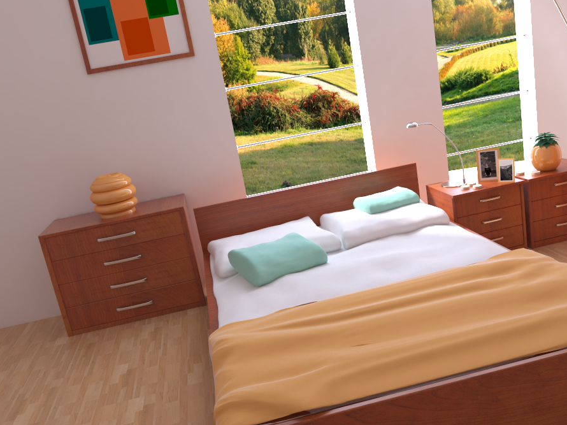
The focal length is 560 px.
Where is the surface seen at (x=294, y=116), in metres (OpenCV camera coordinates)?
(0.11, -0.97, 5.74)

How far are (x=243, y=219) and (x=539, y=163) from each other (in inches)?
70.6

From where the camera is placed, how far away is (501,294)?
2.06 m

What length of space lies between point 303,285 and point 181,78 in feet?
5.38

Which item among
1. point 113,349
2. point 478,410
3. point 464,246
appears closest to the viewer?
point 478,410

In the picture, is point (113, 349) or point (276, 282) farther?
point (113, 349)

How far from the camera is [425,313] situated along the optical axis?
2026 millimetres

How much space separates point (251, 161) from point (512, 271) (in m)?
3.79

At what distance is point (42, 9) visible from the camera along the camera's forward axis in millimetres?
3282

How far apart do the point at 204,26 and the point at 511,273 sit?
2.29 m

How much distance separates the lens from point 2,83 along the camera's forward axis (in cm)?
333

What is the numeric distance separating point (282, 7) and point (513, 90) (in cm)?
243

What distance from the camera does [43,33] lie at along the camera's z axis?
10.9 feet

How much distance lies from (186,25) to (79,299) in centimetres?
173

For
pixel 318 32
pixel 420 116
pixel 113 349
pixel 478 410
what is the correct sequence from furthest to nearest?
pixel 318 32
pixel 420 116
pixel 113 349
pixel 478 410

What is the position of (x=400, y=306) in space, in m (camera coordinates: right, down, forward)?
(0.44, 0.36, 2.13)

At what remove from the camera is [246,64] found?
5.55 m

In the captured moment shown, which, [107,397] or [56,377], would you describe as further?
[56,377]

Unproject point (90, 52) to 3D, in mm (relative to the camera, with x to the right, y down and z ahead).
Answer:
(-1138, -944, 3367)

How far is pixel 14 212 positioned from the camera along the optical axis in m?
3.49

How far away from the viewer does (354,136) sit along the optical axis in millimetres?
5850

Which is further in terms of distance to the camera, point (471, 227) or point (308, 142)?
point (308, 142)

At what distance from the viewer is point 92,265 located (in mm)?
3230
